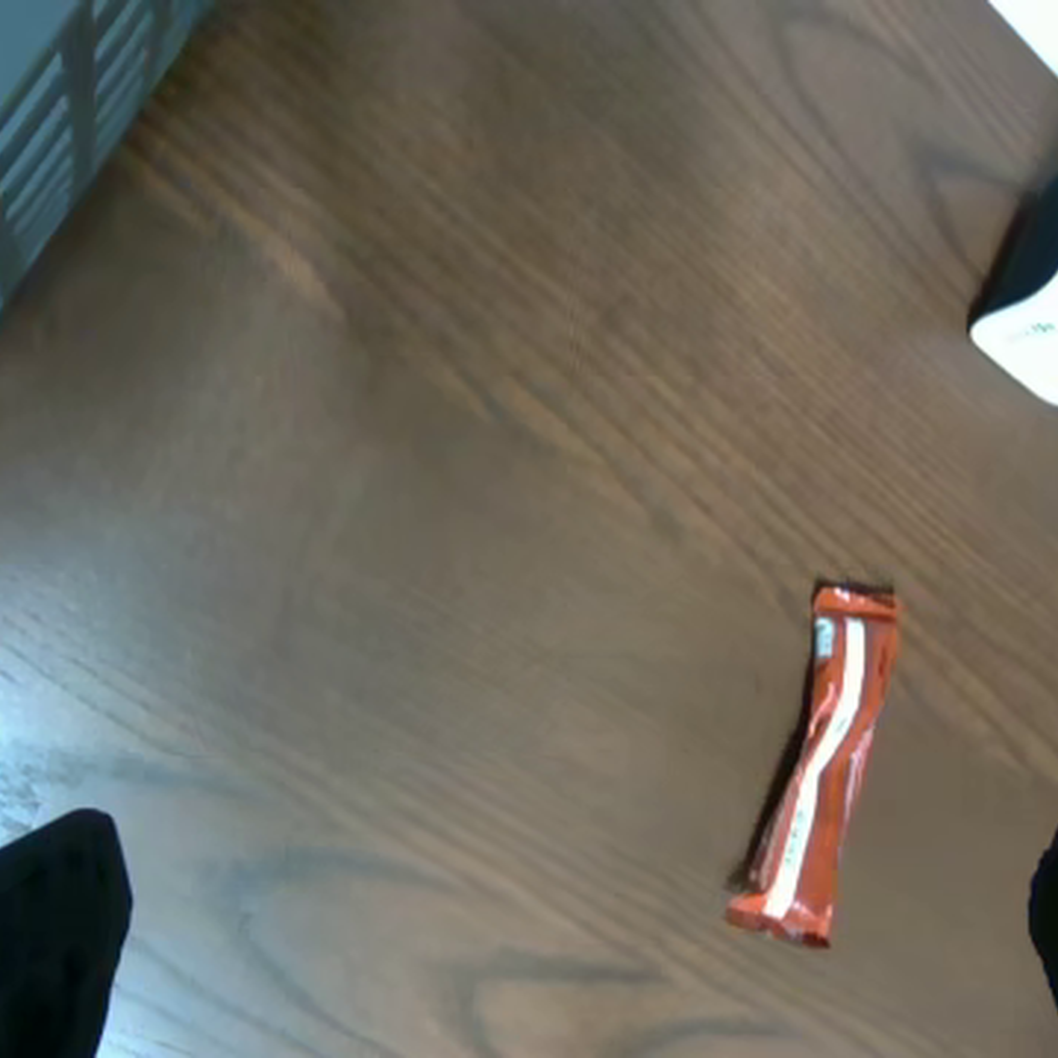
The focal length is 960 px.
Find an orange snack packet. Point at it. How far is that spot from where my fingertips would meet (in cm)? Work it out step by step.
Where the fingertips would meet: at (565, 868), depth ~ 9.5 cm
Orange snack packet: at (786, 906), depth ~ 45.3 cm
Ahead = object depth - fingertip depth = 45.3 - 9.5 = 35.8 cm
Right of the fingertips ~ 10.1 cm
Down from the fingertips ~ 14.5 cm
Total distance = sqrt(ahead**2 + right**2 + down**2) = sqrt(35.8**2 + 10.1**2 + 14.5**2) = 39.9 cm
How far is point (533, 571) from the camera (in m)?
0.427
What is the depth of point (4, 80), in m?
0.158
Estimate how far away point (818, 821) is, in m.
0.462
